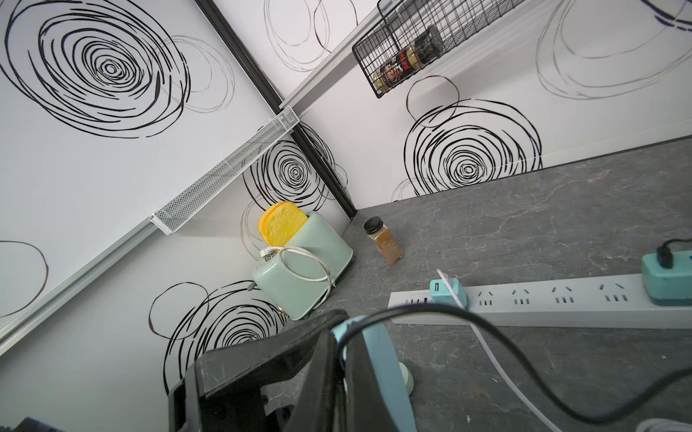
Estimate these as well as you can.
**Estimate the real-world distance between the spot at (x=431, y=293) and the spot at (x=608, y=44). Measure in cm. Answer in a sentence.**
As the crow flies, the spot at (x=431, y=293) to the spot at (x=608, y=44) is 48 cm.

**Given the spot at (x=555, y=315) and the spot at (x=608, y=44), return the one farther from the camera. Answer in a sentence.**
In this photo, of the spot at (x=555, y=315) and the spot at (x=608, y=44), the more distant one is the spot at (x=608, y=44).

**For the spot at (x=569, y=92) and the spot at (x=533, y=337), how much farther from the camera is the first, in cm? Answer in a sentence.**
The distance from the camera to the spot at (x=569, y=92) exceeds that to the spot at (x=533, y=337) by 12 cm.

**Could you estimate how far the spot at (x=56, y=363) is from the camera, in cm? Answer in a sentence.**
The spot at (x=56, y=363) appears at a camera distance of 43 cm.

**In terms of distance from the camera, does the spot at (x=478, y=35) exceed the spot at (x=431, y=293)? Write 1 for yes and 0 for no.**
1

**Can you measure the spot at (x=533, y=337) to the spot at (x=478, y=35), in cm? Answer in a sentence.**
The straight-line distance between the spot at (x=533, y=337) and the spot at (x=478, y=35) is 51 cm.

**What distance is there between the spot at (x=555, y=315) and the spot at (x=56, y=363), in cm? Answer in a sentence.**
The distance from the spot at (x=555, y=315) to the spot at (x=56, y=363) is 80 cm.

